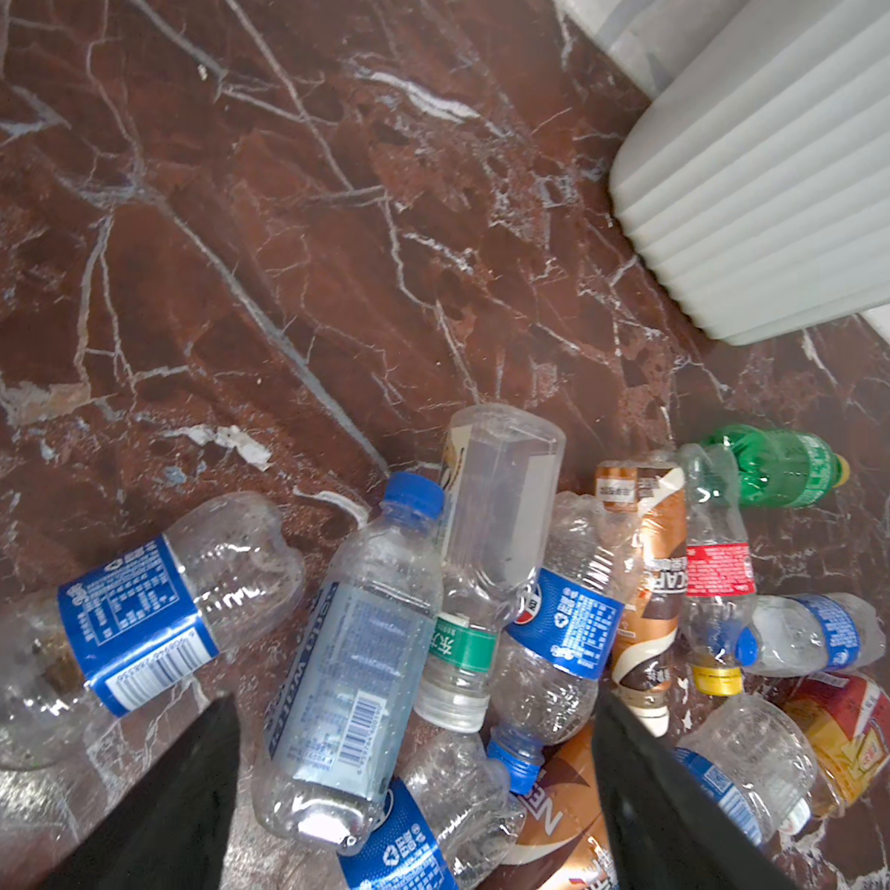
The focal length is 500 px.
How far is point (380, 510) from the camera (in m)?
0.30
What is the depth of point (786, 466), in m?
0.38
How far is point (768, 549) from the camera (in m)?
0.45
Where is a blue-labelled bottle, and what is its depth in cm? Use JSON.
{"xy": [98, 644], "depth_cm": 18.5}
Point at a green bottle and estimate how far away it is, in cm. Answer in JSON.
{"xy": [790, 465], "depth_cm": 37.9}
